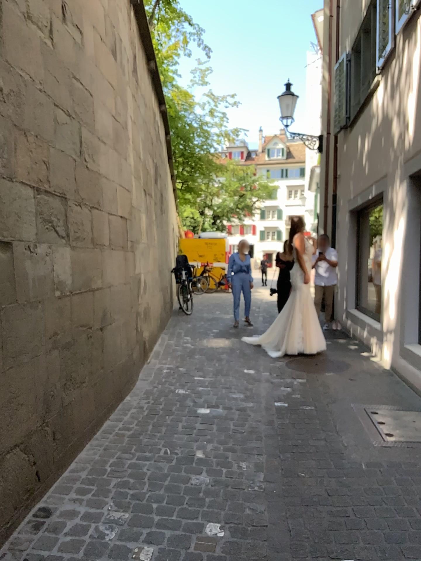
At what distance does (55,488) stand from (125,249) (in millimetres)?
2279

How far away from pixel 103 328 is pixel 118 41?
282 cm

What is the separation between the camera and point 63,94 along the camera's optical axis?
2.97 metres

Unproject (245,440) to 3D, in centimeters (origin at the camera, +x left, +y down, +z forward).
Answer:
(-23, 111, 324)

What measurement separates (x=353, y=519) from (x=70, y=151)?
266 cm

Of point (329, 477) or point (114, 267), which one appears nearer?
point (329, 477)

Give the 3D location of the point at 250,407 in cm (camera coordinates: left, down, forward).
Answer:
(-32, 107, 393)

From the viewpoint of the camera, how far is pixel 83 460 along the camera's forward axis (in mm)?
2879

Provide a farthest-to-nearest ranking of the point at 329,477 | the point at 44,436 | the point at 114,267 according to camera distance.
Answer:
the point at 114,267, the point at 329,477, the point at 44,436

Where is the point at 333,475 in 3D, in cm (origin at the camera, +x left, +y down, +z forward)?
(-71, 114, 275)

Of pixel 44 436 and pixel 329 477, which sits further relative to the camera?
pixel 329 477

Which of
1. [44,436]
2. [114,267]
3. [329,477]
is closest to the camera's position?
[44,436]

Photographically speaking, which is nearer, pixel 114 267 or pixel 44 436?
pixel 44 436

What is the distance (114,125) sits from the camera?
418 centimetres

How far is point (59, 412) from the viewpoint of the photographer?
2707mm

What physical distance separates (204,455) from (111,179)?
7.69 feet

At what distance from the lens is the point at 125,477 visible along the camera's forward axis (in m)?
2.68

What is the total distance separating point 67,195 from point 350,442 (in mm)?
2475

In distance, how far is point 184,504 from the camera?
2430mm

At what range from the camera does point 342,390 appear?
4.39 m

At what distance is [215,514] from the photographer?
2.35 meters

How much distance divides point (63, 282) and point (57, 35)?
5.03ft

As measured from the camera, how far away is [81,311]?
3.13m
